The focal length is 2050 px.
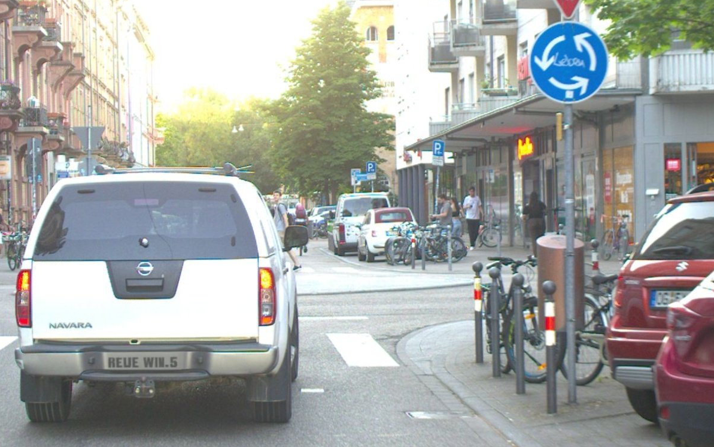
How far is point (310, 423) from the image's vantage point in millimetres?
14508

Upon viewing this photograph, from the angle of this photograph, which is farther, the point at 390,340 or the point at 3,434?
the point at 390,340

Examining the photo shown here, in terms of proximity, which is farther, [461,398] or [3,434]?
[461,398]

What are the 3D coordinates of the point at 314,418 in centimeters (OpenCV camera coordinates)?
(-30, 139, 1469)

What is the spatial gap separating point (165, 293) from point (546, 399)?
3.68 metres

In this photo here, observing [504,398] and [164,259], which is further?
[504,398]

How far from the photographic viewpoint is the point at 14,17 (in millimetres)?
64493

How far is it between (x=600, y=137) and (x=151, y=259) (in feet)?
125

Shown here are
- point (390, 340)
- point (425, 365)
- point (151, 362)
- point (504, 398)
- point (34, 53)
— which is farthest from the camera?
point (34, 53)

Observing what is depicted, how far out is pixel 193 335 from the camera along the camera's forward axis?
1326 cm

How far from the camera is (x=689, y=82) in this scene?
42.5 metres

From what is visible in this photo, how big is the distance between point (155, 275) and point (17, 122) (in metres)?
50.5

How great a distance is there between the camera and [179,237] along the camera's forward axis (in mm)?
13214

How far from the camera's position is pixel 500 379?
17444mm

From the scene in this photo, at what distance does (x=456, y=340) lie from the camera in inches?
871

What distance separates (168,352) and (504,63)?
5628 cm

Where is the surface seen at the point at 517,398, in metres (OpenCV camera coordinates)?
(1.23, 1.33, 15.75)

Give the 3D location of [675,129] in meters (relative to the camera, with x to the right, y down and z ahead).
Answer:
(6.69, -1.96, 43.49)

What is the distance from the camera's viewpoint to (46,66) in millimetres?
78391

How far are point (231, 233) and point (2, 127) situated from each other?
4872cm

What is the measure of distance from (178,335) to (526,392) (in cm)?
384

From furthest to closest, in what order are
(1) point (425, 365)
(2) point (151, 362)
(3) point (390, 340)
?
1. (3) point (390, 340)
2. (1) point (425, 365)
3. (2) point (151, 362)

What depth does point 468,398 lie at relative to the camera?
53.3ft
